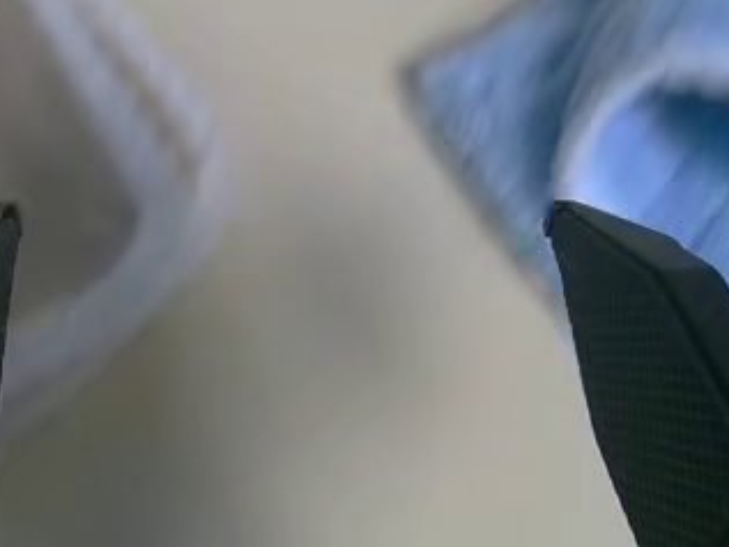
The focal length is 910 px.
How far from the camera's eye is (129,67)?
21.1cm

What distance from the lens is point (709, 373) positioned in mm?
93

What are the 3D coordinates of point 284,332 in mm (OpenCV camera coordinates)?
(-19, 13, 212)

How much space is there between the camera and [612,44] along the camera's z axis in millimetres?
205

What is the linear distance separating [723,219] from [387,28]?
9.5 centimetres

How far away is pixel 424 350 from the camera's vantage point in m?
0.22

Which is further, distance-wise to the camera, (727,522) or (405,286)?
(405,286)

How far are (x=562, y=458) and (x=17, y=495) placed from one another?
120 millimetres

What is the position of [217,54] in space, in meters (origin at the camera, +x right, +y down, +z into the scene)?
(-0.038, -0.058, 0.231)

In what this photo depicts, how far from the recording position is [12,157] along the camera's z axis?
19.9 centimetres

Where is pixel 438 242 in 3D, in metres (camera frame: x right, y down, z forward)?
(0.017, -0.008, 0.227)

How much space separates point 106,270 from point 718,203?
136 mm

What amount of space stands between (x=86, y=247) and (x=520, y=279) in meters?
0.10

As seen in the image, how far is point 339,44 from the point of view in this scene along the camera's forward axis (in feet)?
0.79

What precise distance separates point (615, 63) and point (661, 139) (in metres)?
0.02

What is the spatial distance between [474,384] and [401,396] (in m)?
0.02

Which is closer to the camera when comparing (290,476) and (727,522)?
(727,522)

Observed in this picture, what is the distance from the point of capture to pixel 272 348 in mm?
210

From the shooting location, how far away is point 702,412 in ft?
0.31

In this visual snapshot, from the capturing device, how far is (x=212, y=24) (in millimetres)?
234

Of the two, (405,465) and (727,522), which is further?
(405,465)
